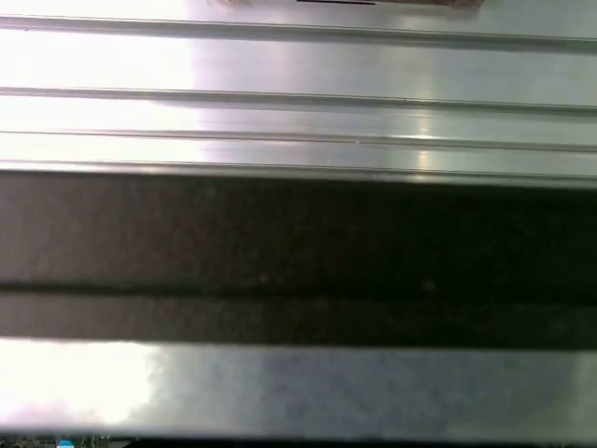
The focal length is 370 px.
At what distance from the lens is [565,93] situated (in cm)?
21.1

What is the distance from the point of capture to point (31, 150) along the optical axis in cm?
20.5

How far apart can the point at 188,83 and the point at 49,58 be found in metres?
0.08

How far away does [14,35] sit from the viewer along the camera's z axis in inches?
7.95

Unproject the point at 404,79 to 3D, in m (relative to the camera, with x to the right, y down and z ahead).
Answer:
(0.061, -0.084, 0.208)

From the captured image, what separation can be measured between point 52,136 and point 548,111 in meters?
0.28

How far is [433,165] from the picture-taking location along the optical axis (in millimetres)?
210

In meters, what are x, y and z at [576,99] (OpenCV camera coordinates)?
(0.161, -0.074, 0.211)

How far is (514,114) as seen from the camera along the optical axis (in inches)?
8.33

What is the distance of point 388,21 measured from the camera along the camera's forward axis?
8.13 inches

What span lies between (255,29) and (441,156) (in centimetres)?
12.7

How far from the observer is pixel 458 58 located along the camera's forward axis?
8.21 inches

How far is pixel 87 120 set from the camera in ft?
0.68

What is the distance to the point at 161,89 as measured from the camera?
0.673 feet

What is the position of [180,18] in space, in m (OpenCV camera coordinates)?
(-0.064, -0.116, 0.203)

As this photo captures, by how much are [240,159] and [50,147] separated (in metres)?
0.11

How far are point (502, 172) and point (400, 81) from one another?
78mm

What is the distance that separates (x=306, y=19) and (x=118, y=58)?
10.7 centimetres
